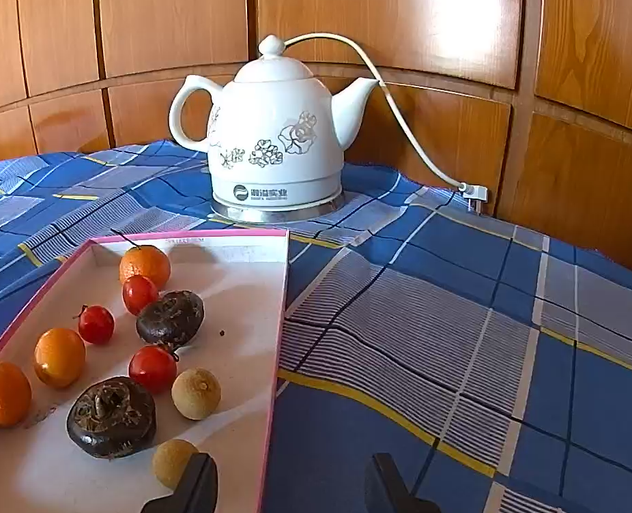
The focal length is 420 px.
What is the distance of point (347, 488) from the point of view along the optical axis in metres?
0.170

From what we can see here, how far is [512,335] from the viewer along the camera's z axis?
0.288 meters

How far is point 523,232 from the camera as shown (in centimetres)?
45.8

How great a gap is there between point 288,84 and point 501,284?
0.909ft

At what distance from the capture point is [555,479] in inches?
7.00

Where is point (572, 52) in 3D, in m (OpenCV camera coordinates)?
(0.298, -0.259, 0.386)

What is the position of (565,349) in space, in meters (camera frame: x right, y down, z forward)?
(0.194, 0.061, 0.277)

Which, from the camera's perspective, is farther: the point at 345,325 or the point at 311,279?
the point at 311,279

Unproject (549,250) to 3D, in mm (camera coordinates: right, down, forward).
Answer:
(262, -19, 424)

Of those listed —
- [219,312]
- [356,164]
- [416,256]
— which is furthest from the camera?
[356,164]

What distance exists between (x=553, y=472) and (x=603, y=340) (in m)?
0.165

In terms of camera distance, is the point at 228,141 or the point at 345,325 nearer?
the point at 345,325

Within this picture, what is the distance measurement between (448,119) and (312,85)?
0.632 feet

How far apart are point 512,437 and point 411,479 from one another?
7.3cm

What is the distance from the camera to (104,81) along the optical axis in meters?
0.751

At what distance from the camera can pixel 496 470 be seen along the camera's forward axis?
0.184 m

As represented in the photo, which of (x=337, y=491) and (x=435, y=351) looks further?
(x=435, y=351)

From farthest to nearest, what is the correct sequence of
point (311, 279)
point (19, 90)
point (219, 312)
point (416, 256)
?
point (19, 90), point (416, 256), point (311, 279), point (219, 312)

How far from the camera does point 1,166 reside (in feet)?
2.327

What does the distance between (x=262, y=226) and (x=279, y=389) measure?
0.775 feet

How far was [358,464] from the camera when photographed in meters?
0.181

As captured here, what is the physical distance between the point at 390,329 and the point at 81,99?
34.79 inches

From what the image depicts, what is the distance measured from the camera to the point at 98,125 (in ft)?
2.682
